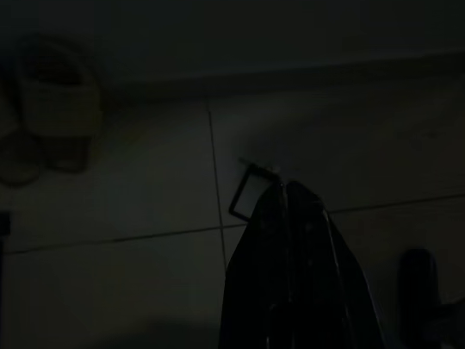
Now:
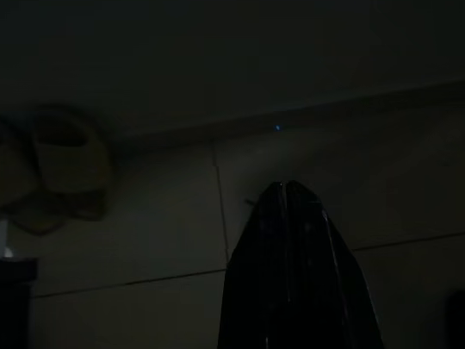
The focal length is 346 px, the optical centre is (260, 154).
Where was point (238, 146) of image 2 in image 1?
[232, 104]
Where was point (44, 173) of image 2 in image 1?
[29, 114]
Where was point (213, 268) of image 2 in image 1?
[205, 225]
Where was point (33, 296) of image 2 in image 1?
[5, 252]
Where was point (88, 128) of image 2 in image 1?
[83, 67]
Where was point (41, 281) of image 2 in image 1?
[15, 236]
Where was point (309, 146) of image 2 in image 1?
[303, 109]
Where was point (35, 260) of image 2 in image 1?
[8, 214]
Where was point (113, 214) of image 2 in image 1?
[97, 167]
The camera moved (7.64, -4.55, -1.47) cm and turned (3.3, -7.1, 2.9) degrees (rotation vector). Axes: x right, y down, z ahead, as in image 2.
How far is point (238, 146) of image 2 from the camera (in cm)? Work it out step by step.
Match in image 1: (232, 104)
Lens distortion: small
With the camera's turn undone = (232, 104) rotated by (-3.3, 7.1, -2.9) degrees = (273, 125)
Disparity in x = 273 - 238 = 35 px
Pixels from centre = 273 - 260 = 13 px
Depth = (focal length × move right - pixels from centre × move ahead) / disparity = (346 × 7.64 - 13 × (-1.47)) / 35 = (2643.44 - (-19.11)) / 35 = 2662.55 / 35 = 76.1 cm
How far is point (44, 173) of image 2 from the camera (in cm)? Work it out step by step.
Match in image 1: (29, 114)
Lens distortion: small
With the camera's turn undone = (29, 114) rotated by (-3.3, 7.1, -2.9) degrees = (86, 146)
Disparity in x = 86 - 44 = 42 px
Pixels from centre = 86 - 260 = -174 px
Depth = (focal length × move right - pixels from centre × move ahead) / disparity = (346 × 7.64 - (-174) × (-1.47)) / 42 = (2643.44 - 255.78) / 42 = 2387.66 / 42 = 56.8 cm
